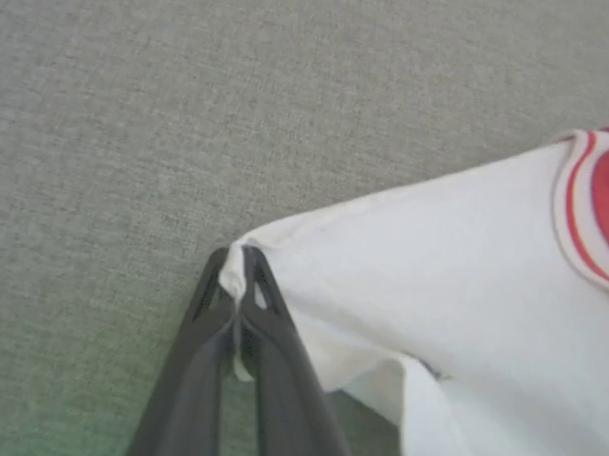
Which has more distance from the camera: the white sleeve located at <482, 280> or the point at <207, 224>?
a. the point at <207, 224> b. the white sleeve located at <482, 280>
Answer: b
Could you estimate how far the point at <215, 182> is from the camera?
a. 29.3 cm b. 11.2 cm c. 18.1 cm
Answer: b
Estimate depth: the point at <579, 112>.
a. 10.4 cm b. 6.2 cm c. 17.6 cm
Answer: c
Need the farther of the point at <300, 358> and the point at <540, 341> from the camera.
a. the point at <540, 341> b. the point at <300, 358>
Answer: a
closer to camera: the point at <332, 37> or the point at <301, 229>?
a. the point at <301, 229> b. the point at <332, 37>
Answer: a
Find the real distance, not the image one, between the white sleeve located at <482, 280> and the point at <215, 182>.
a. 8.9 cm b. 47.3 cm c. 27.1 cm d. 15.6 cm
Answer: a
